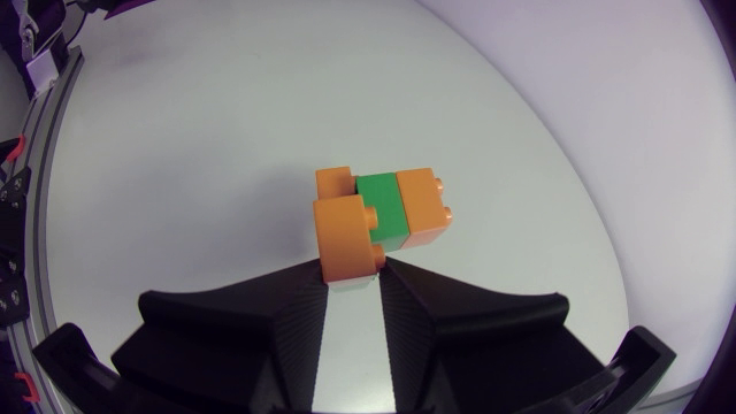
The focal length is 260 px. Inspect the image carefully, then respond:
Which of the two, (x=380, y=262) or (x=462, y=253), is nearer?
(x=380, y=262)

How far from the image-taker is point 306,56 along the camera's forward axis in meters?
0.328

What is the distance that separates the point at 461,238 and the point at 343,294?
13.9 cm

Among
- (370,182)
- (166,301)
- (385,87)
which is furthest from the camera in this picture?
(385,87)

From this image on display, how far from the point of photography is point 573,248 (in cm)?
31.9

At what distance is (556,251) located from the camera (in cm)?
30.1

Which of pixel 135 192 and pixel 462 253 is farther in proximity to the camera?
pixel 462 253

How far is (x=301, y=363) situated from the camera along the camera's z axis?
2.68 inches

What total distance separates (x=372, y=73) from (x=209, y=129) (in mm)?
235

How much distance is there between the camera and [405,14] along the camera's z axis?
533 millimetres

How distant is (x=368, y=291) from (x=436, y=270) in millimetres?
71

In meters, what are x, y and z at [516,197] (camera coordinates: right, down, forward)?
(0.224, 0.005, 0.321)

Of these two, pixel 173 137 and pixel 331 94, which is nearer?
pixel 173 137

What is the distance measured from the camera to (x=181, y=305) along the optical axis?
4.0 cm

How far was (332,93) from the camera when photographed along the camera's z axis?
0.303 m

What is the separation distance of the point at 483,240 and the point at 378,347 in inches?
6.46

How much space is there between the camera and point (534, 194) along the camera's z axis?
33.9 centimetres

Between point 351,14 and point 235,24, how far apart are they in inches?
9.31

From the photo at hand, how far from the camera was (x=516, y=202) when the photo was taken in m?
0.315

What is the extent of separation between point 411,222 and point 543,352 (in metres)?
0.099

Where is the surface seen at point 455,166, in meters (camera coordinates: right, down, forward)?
(0.121, -0.034, 0.307)

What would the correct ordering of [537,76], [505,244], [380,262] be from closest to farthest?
[380,262], [505,244], [537,76]

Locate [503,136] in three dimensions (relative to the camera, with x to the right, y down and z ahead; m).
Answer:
(0.243, -0.096, 0.384)
